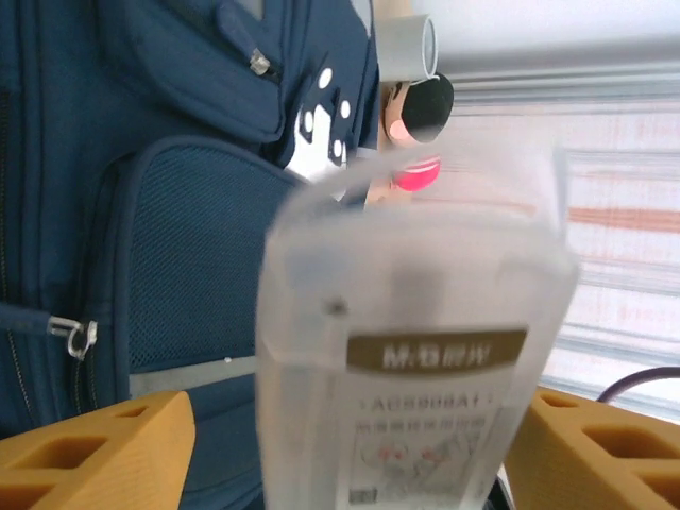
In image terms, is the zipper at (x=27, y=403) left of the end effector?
Yes.
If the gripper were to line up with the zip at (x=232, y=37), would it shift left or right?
Left.
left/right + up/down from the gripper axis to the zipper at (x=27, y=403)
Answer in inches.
Left: 4.2in, then down: 1.4in.
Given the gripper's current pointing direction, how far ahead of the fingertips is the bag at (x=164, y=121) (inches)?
Approximately 4.4in.
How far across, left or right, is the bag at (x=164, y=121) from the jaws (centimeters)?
Left: 7.4cm.
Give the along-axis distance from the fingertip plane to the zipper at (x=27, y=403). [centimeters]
Approximately 3.2cm.
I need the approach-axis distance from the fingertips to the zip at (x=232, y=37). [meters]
Approximately 0.158m.
